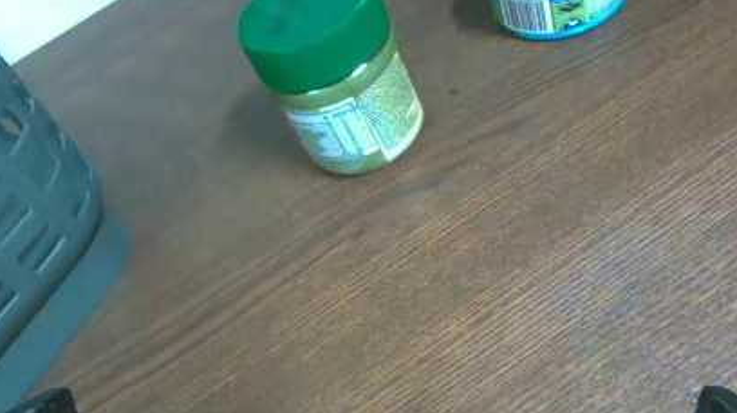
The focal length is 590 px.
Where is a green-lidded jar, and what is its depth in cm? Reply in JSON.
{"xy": [317, 35], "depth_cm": 24.0}
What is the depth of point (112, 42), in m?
0.494
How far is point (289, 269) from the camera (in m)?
0.280
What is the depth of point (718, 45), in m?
0.278
